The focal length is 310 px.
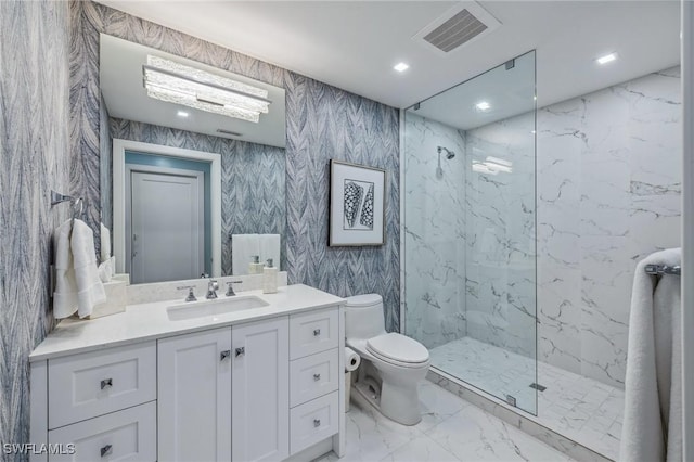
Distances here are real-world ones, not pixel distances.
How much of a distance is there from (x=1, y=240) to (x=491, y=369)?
2924 millimetres

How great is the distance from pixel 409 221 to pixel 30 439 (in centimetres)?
266

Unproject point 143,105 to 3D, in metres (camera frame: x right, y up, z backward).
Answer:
(-1.13, 0.69, -1.71)

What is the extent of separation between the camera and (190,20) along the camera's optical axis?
1698mm

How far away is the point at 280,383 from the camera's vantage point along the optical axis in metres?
1.56

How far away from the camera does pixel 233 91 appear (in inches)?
77.4

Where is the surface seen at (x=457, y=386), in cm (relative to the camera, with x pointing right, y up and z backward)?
(86, -122, -242)

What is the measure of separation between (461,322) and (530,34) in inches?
93.5

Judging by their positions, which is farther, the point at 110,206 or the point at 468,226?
the point at 468,226

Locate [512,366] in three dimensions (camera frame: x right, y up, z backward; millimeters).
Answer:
(1332, -1087, -2482)

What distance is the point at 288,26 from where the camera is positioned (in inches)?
68.4

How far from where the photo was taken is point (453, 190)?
296 cm

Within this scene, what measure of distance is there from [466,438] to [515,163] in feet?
6.68

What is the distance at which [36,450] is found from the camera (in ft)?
3.39

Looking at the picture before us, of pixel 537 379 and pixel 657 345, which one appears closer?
pixel 657 345

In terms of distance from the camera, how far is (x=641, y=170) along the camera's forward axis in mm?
2279

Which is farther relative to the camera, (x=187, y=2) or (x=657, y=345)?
(x=187, y=2)

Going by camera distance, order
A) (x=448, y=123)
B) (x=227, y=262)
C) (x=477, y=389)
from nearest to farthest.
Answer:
(x=227, y=262), (x=477, y=389), (x=448, y=123)

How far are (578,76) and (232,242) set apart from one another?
9.00 feet

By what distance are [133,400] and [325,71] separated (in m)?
2.18

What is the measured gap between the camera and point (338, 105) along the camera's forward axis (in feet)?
8.12

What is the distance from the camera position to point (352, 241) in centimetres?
256

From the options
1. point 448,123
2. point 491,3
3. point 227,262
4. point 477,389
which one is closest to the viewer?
point 491,3
